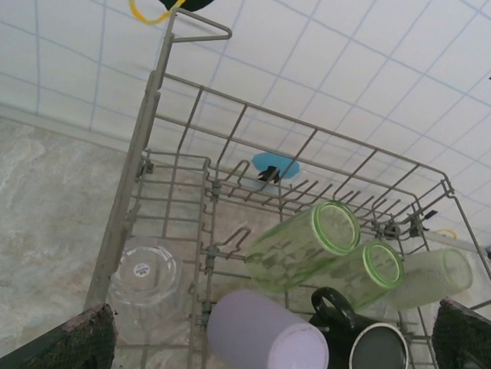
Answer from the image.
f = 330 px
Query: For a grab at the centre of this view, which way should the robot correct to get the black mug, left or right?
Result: right
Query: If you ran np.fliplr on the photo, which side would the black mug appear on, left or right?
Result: left
